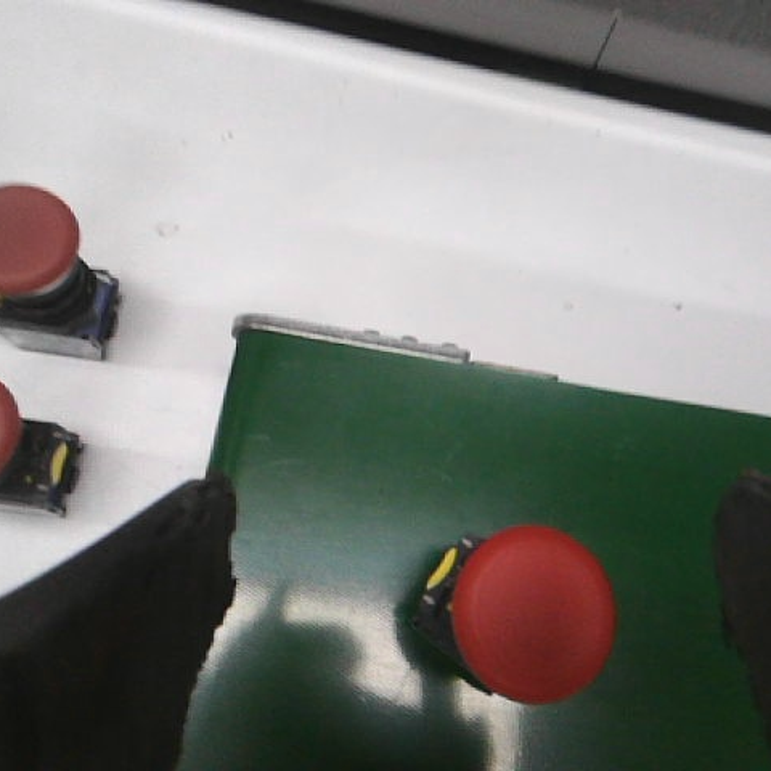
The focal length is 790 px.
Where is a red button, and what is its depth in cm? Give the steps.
Location: (532, 598)
Edge pixels: (452, 614), (614, 614)
Apparent size = 614 - 452 = 162 px
Physical size ≈ 3.6 cm
Distance from the camera = focal length × physical size / apparent size = 790 × 3.6 / 162 = 17.6 cm
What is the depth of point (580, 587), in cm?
17.6
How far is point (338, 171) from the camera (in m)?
0.364
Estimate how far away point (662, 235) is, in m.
0.385
